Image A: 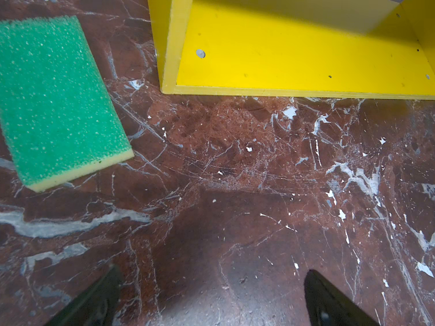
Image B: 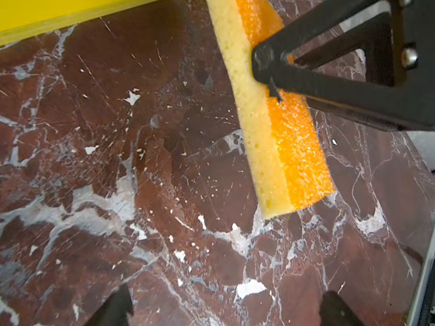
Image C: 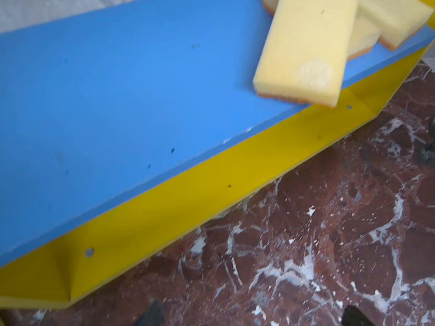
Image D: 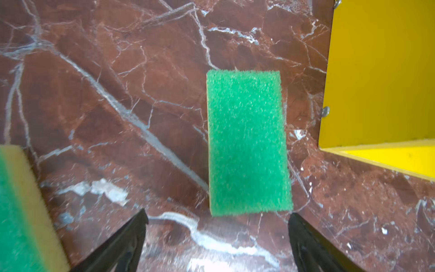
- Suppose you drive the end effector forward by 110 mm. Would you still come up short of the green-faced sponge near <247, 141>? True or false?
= false
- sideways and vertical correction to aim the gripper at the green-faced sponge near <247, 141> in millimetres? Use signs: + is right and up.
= (27, 26)
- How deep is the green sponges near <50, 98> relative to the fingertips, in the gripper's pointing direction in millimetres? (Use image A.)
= 82
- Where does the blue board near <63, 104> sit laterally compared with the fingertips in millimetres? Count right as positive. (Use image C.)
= -150
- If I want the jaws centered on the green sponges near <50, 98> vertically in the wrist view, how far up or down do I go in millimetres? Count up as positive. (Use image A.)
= 70
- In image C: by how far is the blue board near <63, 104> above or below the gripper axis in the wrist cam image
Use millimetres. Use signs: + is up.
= 58
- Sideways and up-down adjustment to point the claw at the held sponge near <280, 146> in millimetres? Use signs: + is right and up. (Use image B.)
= (27, 22)
